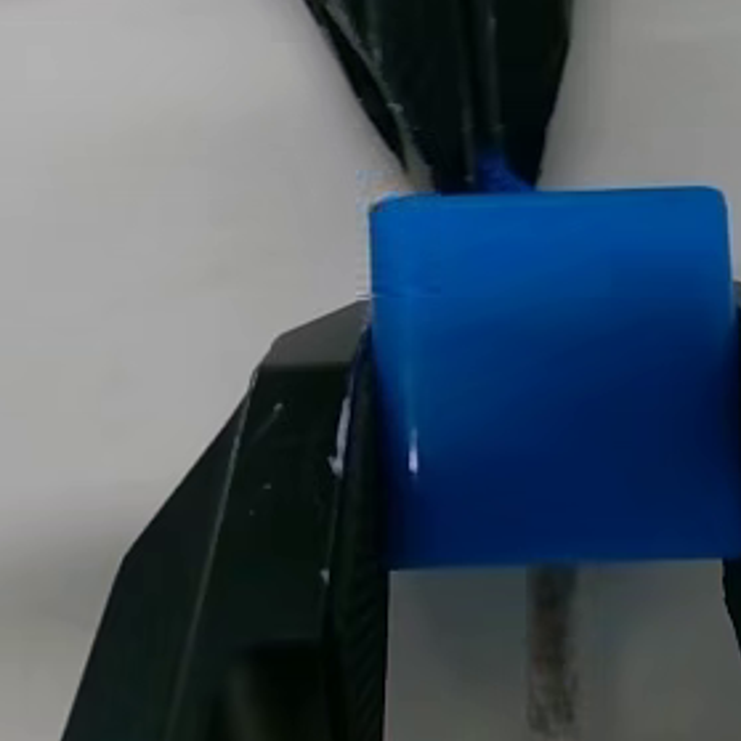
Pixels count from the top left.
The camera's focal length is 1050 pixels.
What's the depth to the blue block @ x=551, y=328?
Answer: 0.079 meters from the camera.
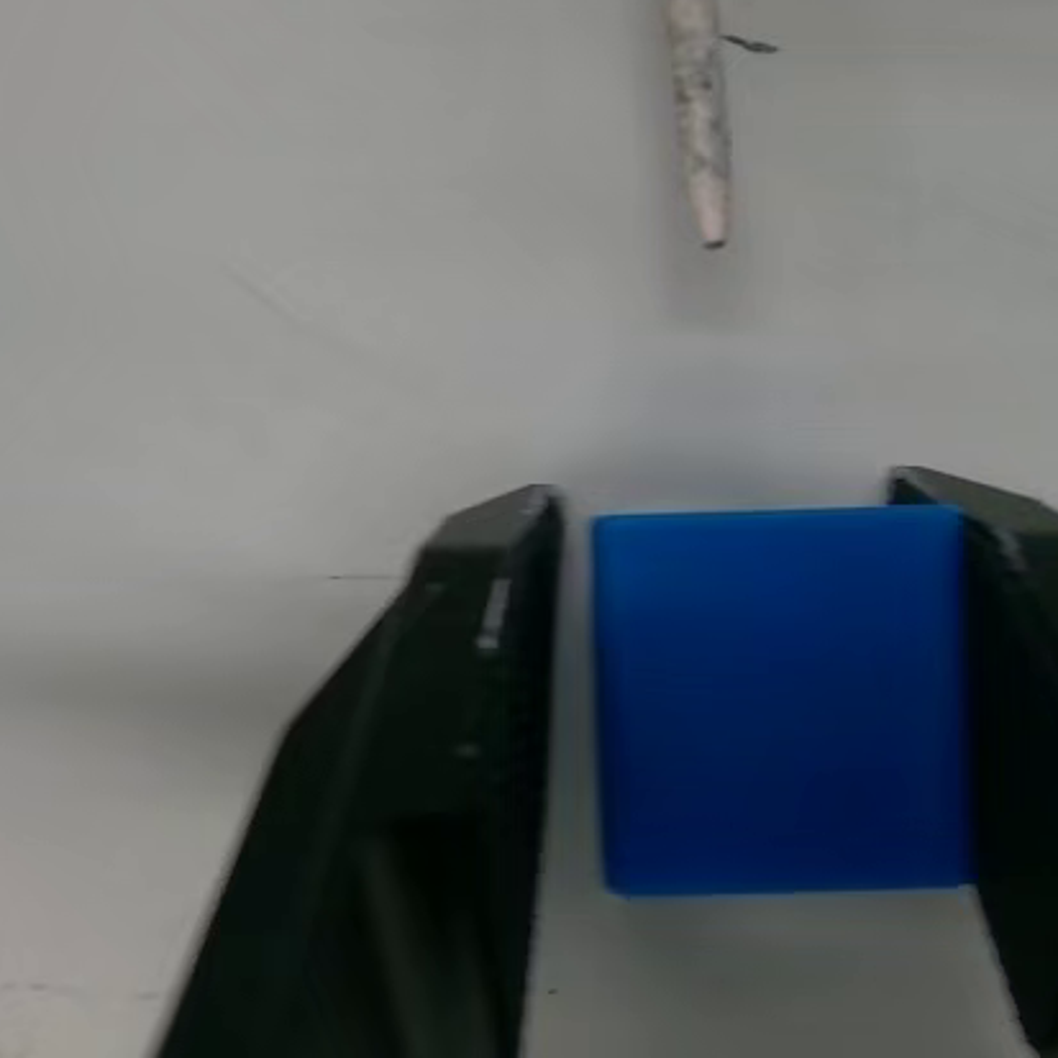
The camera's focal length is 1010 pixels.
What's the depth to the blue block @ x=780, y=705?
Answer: 0.078 meters from the camera.
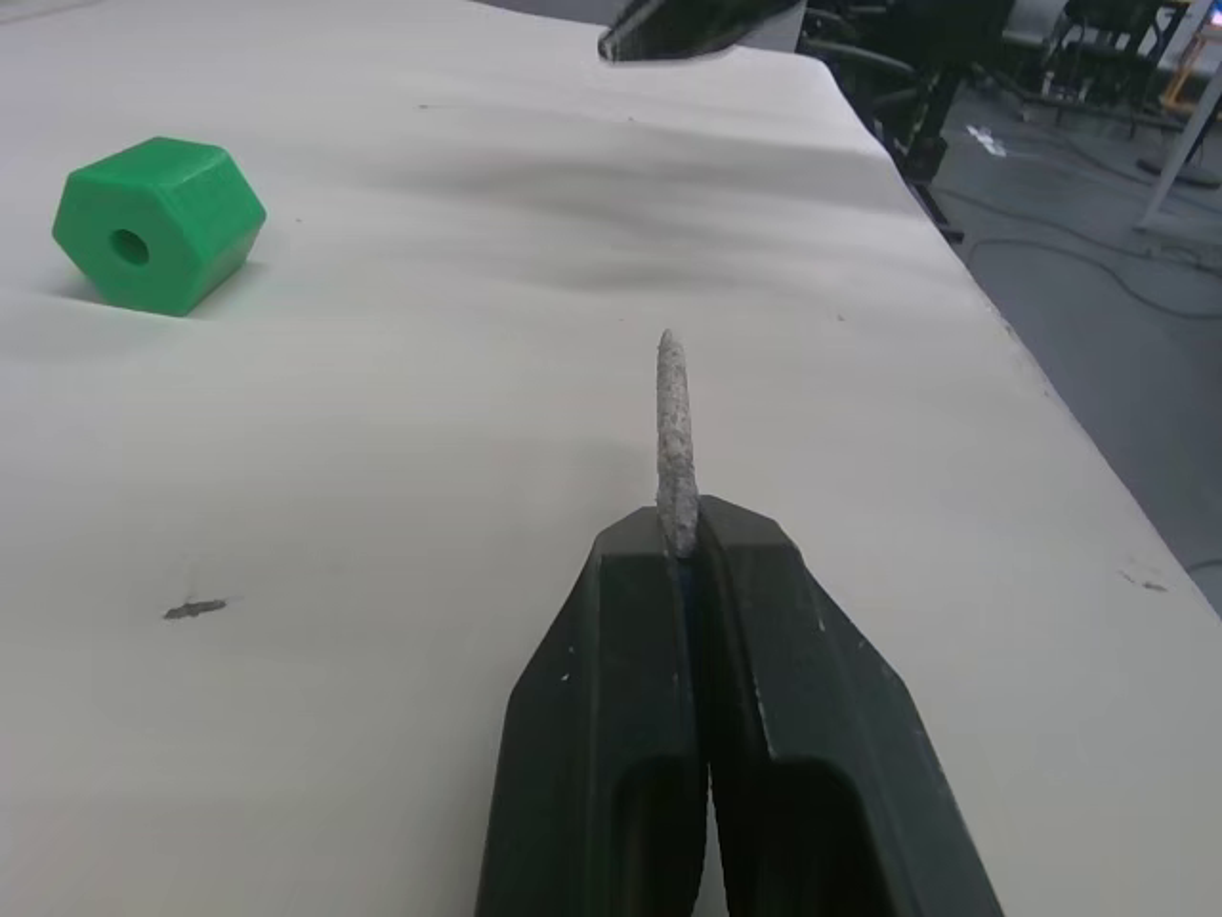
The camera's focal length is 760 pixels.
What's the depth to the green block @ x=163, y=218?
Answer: 0.148 meters from the camera.
